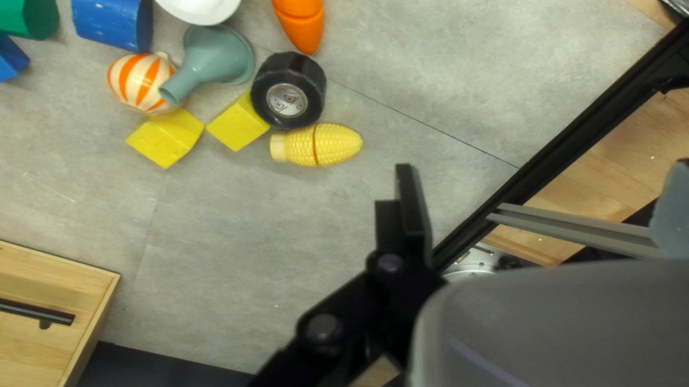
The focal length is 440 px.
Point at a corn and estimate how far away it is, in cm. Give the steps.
Position in the image: (319, 145)
Endpoints: (269, 146), (362, 143)
Span in the image = √((362 - 269)² + (146 - 143)²) = 93 px
Physical span ≈ 8.1 cm
Depth = focal length · physical span / span in the image = 440 · 8.1 / 93 = 38.3 cm
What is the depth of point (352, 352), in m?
0.099
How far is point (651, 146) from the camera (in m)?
0.393
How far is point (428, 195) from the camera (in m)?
0.453
